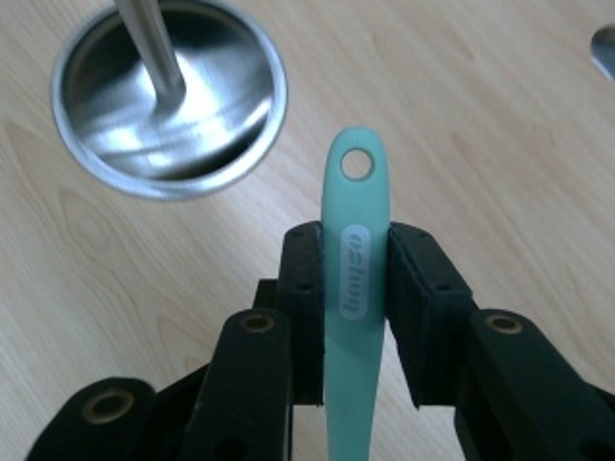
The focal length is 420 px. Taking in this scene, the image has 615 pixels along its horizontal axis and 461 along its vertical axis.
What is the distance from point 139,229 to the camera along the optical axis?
0.254 m

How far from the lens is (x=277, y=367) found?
2.35 inches

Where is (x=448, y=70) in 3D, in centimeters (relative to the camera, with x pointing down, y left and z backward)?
(-11.6, -10.2, -29.7)

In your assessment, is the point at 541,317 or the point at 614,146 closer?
the point at 541,317

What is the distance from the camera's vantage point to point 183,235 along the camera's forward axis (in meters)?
0.256

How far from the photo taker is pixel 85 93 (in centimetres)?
26.3

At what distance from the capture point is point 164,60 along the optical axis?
0.779 feet

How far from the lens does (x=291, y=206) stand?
267 mm

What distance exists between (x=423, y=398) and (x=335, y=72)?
254 mm

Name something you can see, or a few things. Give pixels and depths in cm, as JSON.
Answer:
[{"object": "teal utensil handle", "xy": [354, 250], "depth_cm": 9.9}]

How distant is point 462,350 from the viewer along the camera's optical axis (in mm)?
73

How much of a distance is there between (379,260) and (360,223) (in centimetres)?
1.1

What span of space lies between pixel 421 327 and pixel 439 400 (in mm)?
16

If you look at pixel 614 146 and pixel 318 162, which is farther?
pixel 614 146

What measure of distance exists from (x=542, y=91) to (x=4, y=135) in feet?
1.191

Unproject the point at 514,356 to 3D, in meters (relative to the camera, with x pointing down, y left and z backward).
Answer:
(0.019, -0.031, -0.061)

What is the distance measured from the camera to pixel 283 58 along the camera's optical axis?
288 millimetres

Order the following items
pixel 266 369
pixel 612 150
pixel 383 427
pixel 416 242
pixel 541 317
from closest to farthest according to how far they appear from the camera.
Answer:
pixel 266 369 → pixel 416 242 → pixel 383 427 → pixel 541 317 → pixel 612 150
